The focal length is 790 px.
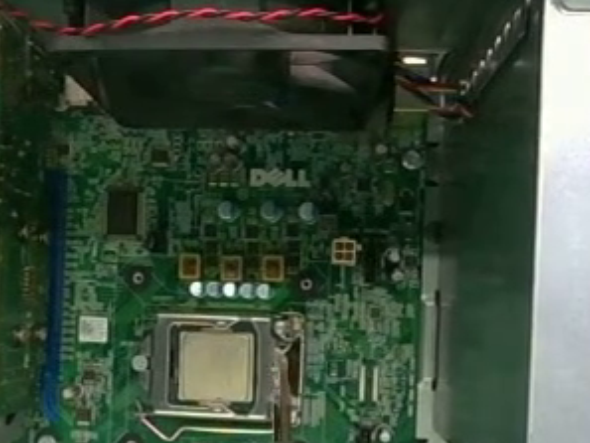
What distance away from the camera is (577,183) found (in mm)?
208

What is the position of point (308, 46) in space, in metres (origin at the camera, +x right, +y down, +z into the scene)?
(0.003, -0.045, 0.211)

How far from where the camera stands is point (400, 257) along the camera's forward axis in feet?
1.138

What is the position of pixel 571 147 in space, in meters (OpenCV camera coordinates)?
(0.070, -0.018, 0.209)

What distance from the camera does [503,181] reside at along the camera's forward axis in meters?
0.245

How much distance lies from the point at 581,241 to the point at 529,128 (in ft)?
0.114

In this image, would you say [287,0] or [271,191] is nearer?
[287,0]

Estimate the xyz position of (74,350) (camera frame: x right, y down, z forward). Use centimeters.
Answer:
(-9.9, 5.8, 34.4)

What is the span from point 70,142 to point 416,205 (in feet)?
0.512

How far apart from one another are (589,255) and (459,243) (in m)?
0.104

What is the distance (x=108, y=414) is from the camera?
0.340m

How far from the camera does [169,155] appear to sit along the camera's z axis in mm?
353

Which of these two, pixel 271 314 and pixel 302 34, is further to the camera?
pixel 271 314

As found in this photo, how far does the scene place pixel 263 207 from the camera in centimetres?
34.6

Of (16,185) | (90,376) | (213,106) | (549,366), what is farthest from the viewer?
(90,376)

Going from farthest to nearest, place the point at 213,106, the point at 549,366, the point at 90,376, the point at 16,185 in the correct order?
the point at 90,376
the point at 16,185
the point at 213,106
the point at 549,366

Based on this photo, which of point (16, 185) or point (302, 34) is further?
point (16, 185)

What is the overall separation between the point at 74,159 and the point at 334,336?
140 millimetres

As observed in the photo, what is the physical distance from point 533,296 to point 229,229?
0.170 m

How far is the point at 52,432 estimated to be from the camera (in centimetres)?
33.9

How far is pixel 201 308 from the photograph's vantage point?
0.342m

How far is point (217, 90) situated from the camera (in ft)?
0.848

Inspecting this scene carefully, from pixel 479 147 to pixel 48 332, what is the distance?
191 mm
